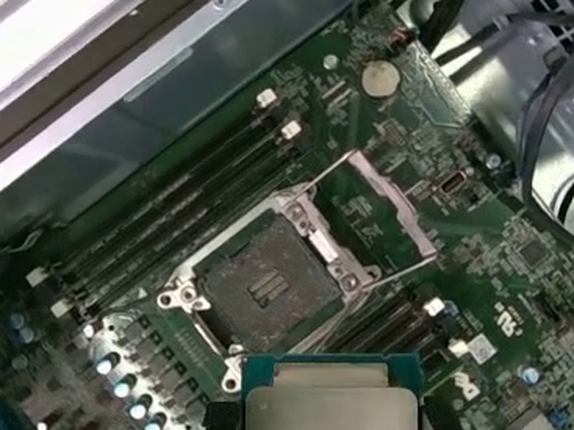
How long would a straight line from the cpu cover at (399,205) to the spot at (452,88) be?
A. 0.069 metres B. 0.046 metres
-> A
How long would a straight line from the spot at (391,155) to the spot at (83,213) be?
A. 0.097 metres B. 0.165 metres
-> B
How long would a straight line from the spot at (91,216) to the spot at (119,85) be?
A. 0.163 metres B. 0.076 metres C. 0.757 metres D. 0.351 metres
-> A
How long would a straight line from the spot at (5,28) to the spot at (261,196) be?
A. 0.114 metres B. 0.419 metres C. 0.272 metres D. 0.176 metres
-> D
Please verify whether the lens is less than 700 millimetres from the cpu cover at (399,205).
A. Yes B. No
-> A
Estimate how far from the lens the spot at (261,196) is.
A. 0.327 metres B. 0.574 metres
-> A
